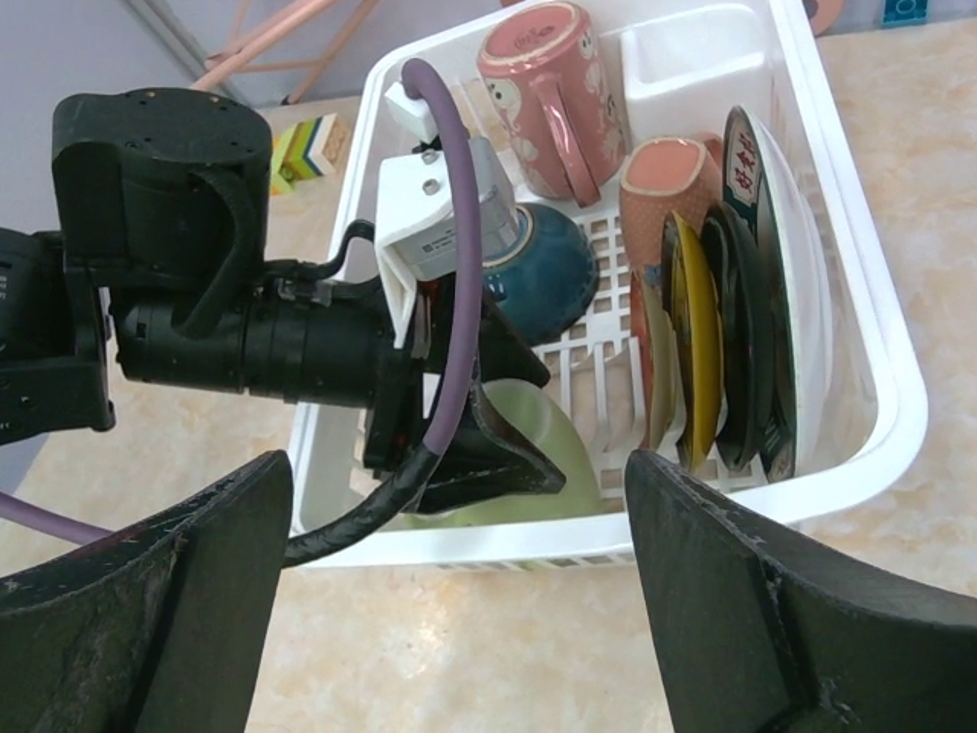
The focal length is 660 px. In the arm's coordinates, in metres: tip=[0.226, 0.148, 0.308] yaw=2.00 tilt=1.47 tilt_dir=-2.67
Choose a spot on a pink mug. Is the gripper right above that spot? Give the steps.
Pink mug: pixel (541, 54)
Where the gripper would land: (672, 673)
Offset right in the image ≈ 0.000 m
Offset up in the image ≈ 0.361 m
Image right, in the arm's axes = (cos(yaw), sin(yaw)) = (cos(2.00), sin(2.00)) = (-0.416, 0.909)
Image up, in the arm's axes = (-sin(yaw), cos(yaw)) = (-0.909, -0.416)
Move = offset right × image right + offset up × image up = 0.000 × (-0.416, 0.909) + 0.361 × (-0.909, -0.416) = (-0.328, -0.150) m
Target = tip + move = (0.226, 0.148) + (-0.328, -0.150) = (-0.102, -0.002) m
Length of the move = √((-0.328)² + (-0.150)²) = 0.361 m
Lined up (within 0.02 m)? 0.361 ≥ 0.02, so no
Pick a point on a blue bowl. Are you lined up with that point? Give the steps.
Blue bowl: pixel (541, 274)
Where the gripper would land: (672, 673)
Offset right in the image ≈ -0.039 m
Offset up in the image ≈ 0.258 m
Image right, in the arm's axes = (cos(yaw), sin(yaw)) = (cos(2.00), sin(2.00)) = (-0.416, 0.909)
Image up, in the arm's axes = (-sin(yaw), cos(yaw)) = (-0.909, -0.416)
Move = offset right × image right + offset up × image up = -0.039 × (-0.416, 0.909) + 0.258 × (-0.909, -0.416) = (-0.218, -0.143) m
Target = tip + move = (0.226, 0.148) + (-0.218, -0.143) = (0.008, 0.005) m
Length of the move = √((-0.218)² + (-0.143)²) = 0.261 m
Lined up (within 0.02 m)? 0.261 ≥ 0.02, so no
